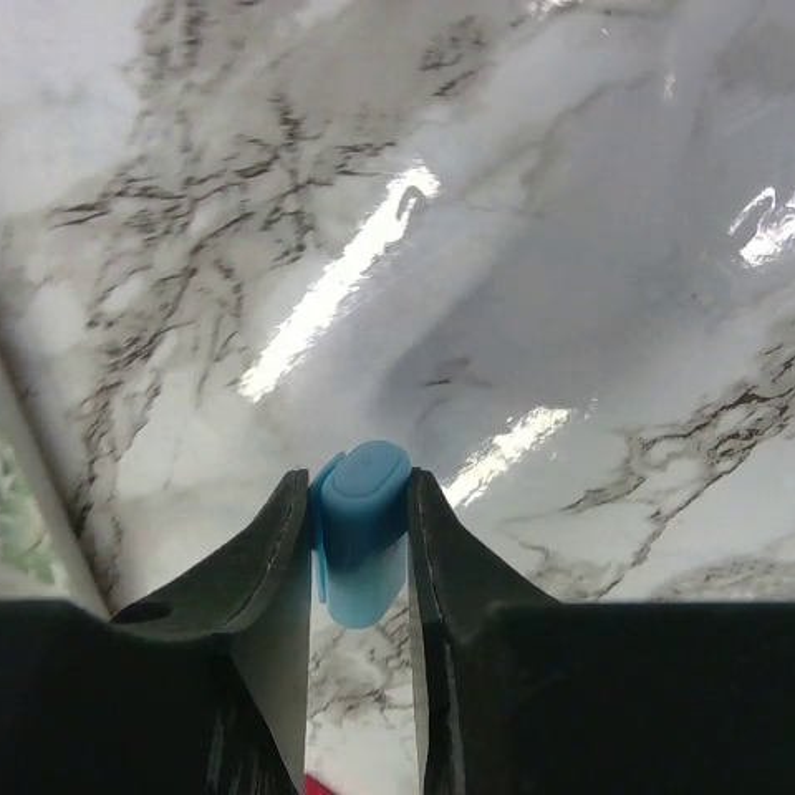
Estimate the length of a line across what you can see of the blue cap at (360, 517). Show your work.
True span ≈ 4.2 cm
Edge pixels: (360, 446), (360, 626)
Span in pixels = 626 − 446 = 180 px
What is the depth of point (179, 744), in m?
0.06
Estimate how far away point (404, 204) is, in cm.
14.8
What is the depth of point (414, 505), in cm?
12.0
